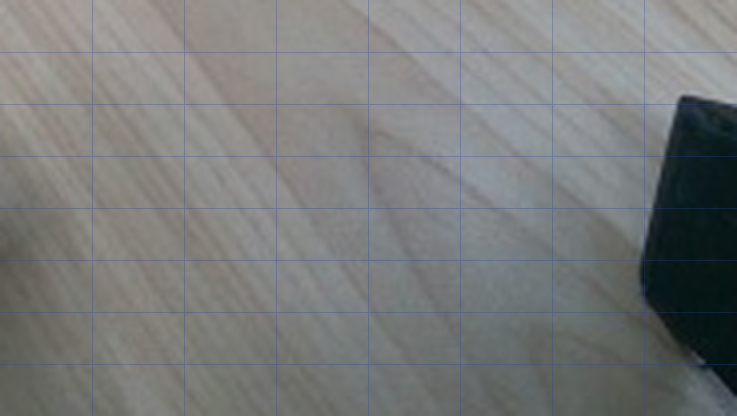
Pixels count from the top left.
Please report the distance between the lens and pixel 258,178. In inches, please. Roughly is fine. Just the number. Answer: 4
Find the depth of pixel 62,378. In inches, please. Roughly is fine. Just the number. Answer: 4
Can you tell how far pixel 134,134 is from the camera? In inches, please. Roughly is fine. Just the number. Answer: 4
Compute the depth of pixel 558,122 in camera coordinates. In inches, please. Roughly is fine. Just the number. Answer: 5
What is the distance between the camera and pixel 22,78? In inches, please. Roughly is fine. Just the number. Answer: 4
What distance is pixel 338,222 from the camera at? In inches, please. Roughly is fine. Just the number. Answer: 4
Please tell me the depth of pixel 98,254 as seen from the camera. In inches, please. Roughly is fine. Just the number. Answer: 4
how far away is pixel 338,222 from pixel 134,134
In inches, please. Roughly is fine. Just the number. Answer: 1
